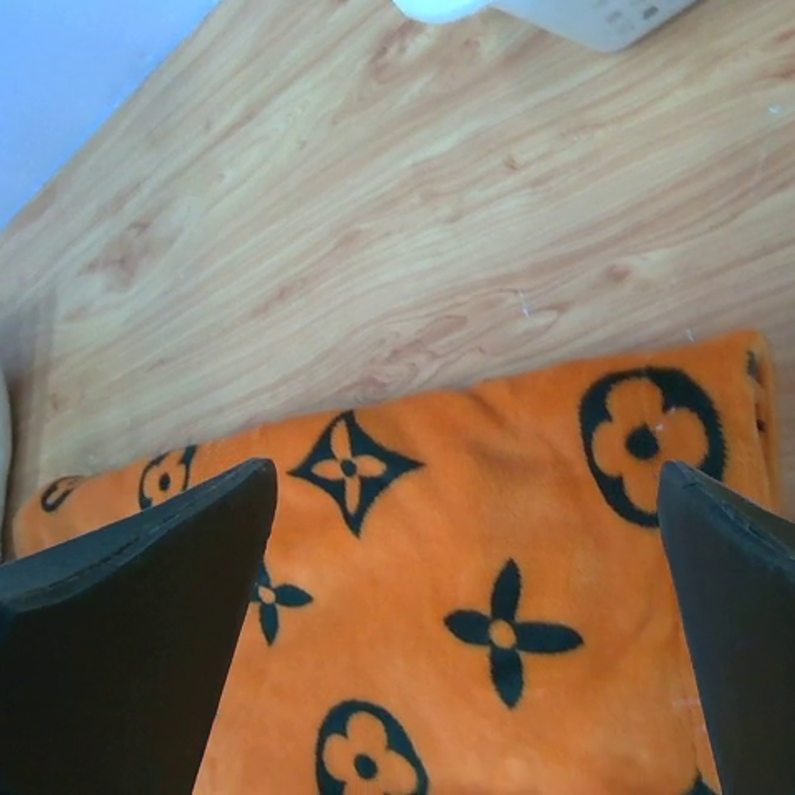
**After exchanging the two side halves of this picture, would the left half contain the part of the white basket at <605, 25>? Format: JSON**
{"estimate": "yes"}

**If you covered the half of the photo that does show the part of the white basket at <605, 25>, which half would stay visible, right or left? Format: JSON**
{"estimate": "left"}

